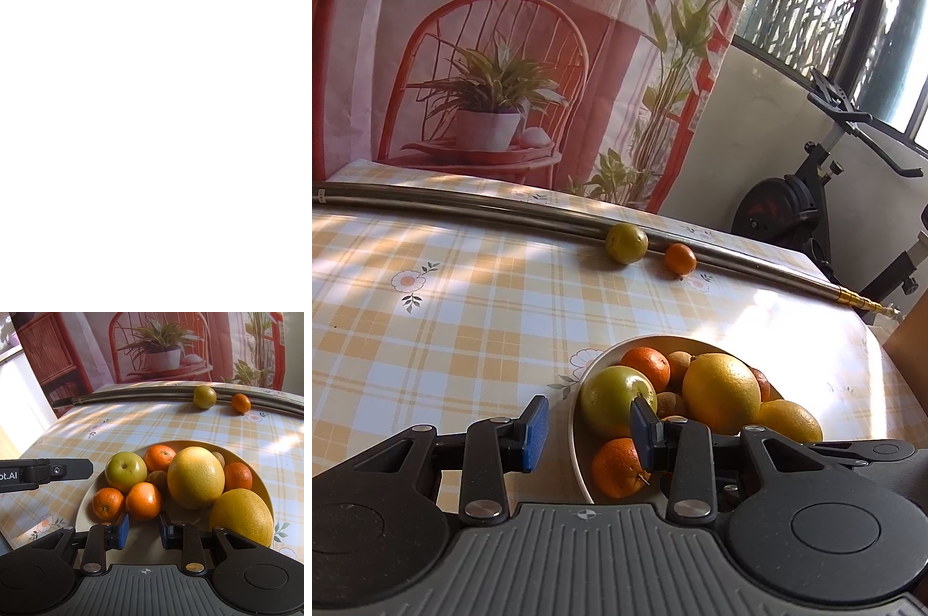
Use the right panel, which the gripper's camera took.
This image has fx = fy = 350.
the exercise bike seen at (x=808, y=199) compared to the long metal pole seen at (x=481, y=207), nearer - The long metal pole
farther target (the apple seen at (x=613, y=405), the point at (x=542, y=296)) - The point at (x=542, y=296)
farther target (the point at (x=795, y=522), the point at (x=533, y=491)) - The point at (x=533, y=491)
